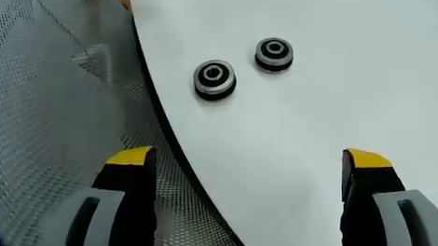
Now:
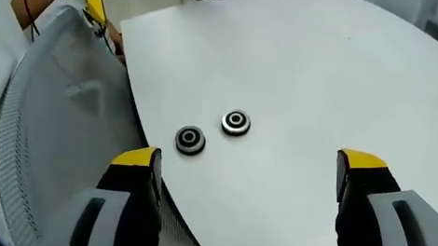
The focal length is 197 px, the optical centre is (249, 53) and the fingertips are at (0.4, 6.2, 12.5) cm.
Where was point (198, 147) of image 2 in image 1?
[225, 87]
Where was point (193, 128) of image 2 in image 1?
[218, 62]
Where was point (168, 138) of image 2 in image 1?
[183, 82]
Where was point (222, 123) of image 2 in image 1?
[256, 54]
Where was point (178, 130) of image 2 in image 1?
[198, 67]
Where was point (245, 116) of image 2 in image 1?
[287, 46]
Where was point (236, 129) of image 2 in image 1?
[275, 61]
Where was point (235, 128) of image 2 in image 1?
[274, 59]
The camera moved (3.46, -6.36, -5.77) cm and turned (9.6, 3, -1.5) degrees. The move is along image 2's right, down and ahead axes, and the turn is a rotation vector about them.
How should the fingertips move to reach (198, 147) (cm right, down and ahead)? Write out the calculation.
Same point in image 1: (225, 87)
Lens distortion: too large to triangulate
Depth by eye ≈ 23.7 cm
Right of the camera ≈ -6.8 cm
Down from the camera ≈ 12.6 cm
Offset = (right, down, depth) − fingertips = (-6.8, 12.6, 23.7) − (0.4, 6.2, 12.5) = (-7.2, 6.4, 11.2) cm
Between the fingers? no
